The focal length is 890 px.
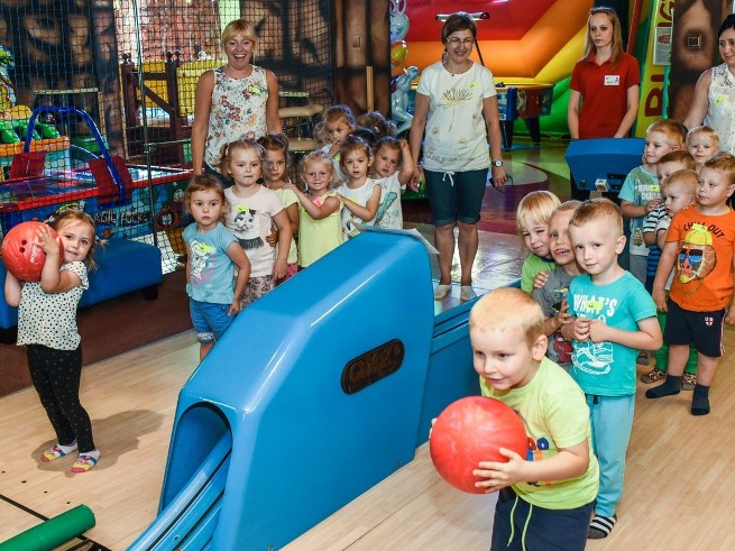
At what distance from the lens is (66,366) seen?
3209mm

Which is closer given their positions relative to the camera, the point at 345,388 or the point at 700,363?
the point at 345,388

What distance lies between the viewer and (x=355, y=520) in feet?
9.41

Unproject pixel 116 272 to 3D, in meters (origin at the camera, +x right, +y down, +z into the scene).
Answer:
(-1.49, -0.02, 5.27)

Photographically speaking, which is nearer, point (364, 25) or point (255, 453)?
point (255, 453)

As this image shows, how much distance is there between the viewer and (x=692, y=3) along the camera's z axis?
222 inches

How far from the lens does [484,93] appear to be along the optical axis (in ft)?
15.6

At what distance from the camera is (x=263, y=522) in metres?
2.61

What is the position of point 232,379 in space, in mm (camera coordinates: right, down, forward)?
(-391, 303, 2577)

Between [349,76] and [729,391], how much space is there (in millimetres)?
3877

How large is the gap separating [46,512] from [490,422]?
73.5 inches

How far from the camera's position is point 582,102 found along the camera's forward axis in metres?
5.08

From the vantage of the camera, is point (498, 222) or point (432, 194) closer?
point (432, 194)

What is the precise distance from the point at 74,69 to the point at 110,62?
38 cm

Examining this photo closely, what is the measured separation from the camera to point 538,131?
12.4m

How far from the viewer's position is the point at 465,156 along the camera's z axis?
4.81m

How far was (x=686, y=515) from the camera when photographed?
2.87 metres

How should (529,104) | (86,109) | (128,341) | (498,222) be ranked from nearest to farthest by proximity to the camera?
(128,341), (498,222), (86,109), (529,104)

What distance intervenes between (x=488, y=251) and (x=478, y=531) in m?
3.67

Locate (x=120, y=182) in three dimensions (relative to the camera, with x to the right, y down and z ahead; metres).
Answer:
(-1.71, -0.64, 6.15)

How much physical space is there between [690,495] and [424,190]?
5517mm

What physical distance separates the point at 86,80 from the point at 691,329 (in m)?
7.24

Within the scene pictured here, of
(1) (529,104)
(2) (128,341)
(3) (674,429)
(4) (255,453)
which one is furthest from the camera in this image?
(1) (529,104)
